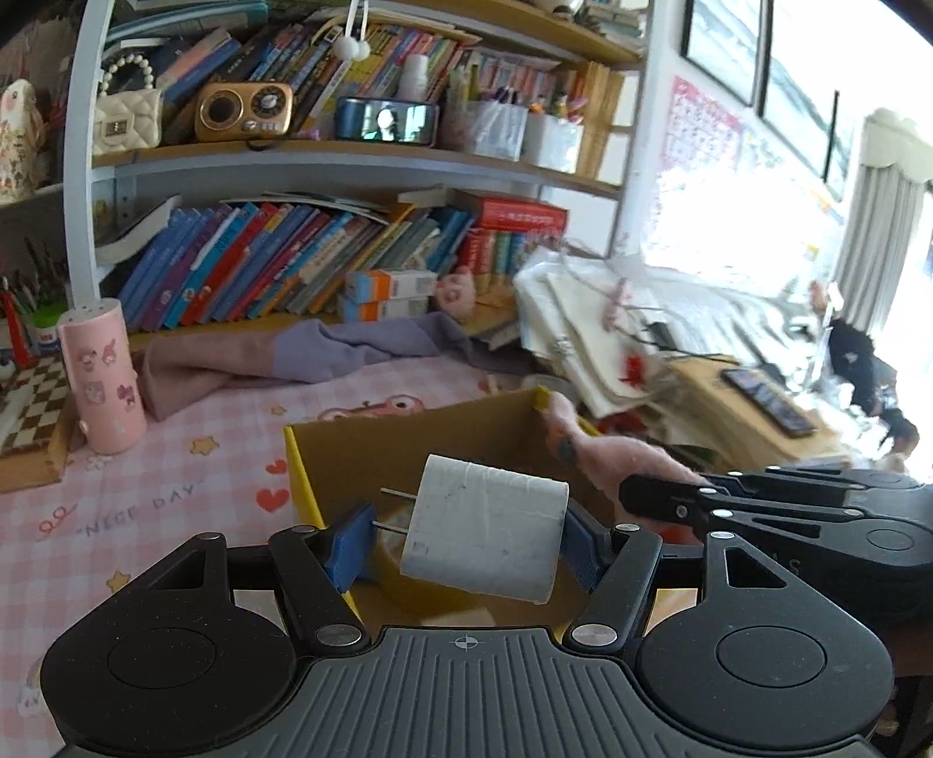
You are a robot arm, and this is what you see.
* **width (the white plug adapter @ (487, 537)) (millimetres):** 46
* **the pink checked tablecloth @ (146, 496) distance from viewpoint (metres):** 0.34
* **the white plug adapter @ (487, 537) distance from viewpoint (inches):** 5
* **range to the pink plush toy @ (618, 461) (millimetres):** 189
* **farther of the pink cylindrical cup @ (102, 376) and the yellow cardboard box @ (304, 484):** pink cylindrical cup
